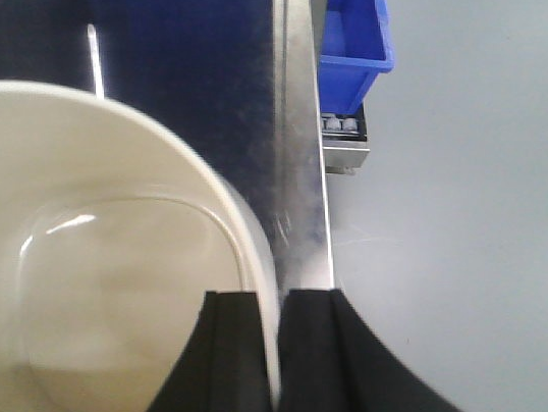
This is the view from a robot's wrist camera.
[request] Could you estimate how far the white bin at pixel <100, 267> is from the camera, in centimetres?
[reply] 19.5cm from the camera.
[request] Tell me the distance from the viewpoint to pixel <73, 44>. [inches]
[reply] Its depth is about 15.2in.
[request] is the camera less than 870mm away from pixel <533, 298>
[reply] No.
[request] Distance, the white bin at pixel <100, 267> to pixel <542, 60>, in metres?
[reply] 1.486m or so.
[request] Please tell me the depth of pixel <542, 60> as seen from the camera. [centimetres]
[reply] Estimated at 137.5cm.
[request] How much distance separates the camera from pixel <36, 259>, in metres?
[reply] That's 0.188m.
